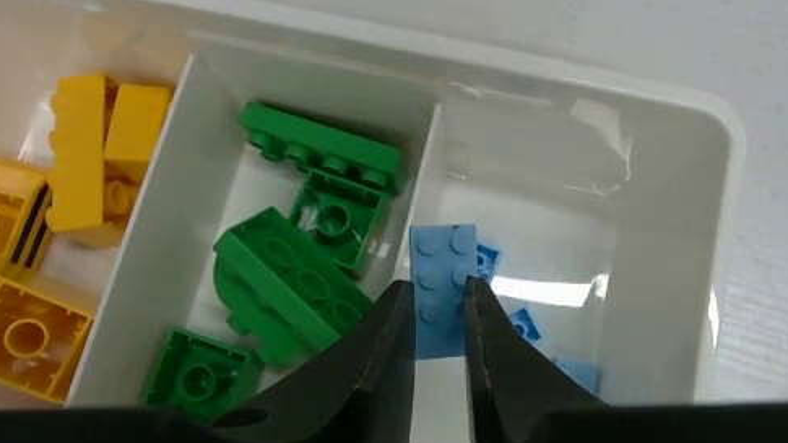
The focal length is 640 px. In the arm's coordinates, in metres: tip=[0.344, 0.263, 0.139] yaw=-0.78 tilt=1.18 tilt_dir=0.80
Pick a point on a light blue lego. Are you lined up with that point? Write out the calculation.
Light blue lego: at (444, 250)
Going straight down, the gripper lands at: (440, 293)
Offset right in the image ~ 0.001 m
Offset up in the image ~ 0.009 m
Image right, in the arm's axes = (cos(yaw), sin(yaw)) = (cos(-0.78), sin(-0.78)) = (0.711, -0.703)
Image up, in the arm's axes = (-sin(yaw), cos(yaw)) = (0.703, 0.711)
Move = offset right * image right + offset up * image up = 0.001 * (0.711, -0.703) + 0.009 * (0.703, 0.711) = (0.007, 0.006) m
Target = tip + move = (0.344, 0.263) + (0.007, 0.006) = (0.351, 0.269) m
Distance to move = sqrt(0.007**2 + 0.006**2) = 0.009 m
Lined up (within 0.02 m)? 0.009 < 0.02, so yes
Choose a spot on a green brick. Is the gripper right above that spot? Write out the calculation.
Green brick: at (285, 291)
Going straight down, the gripper lands at: (440, 293)
Offset right in the image ~ -0.054 m
Offset up in the image ~ 0.012 m
Image right, in the arm's axes = (cos(yaw), sin(yaw)) = (cos(-0.78), sin(-0.78)) = (0.711, -0.703)
Image up, in the arm's axes = (-sin(yaw), cos(yaw)) = (0.703, 0.711)
Move = offset right * image right + offset up * image up = -0.054 * (0.711, -0.703) + 0.012 * (0.703, 0.711) = (-0.030, 0.046) m
Target = tip + move = (0.344, 0.263) + (-0.030, 0.046) = (0.314, 0.309) m
Distance to move = sqrt((-0.030)**2 + 0.046**2) = 0.055 m
Lined up (within 0.02 m)? 0.055 >= 0.02, so no
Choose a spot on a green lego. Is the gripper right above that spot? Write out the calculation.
Green lego: at (320, 148)
Going straight down, the gripper lands at: (440, 293)
Offset right in the image ~ -0.048 m
Offset up in the image ~ 0.067 m
Image right, in the arm's axes = (cos(yaw), sin(yaw)) = (cos(-0.78), sin(-0.78)) = (0.711, -0.703)
Image up, in the arm's axes = (-sin(yaw), cos(yaw)) = (0.703, 0.711)
Move = offset right * image right + offset up * image up = -0.048 * (0.711, -0.703) + 0.067 * (0.703, 0.711) = (0.013, 0.081) m
Target = tip + move = (0.344, 0.263) + (0.013, 0.081) = (0.357, 0.344) m
Distance to move = sqrt(0.013**2 + 0.081**2) = 0.082 m
Lined up (within 0.02 m)? 0.082 >= 0.02, so no
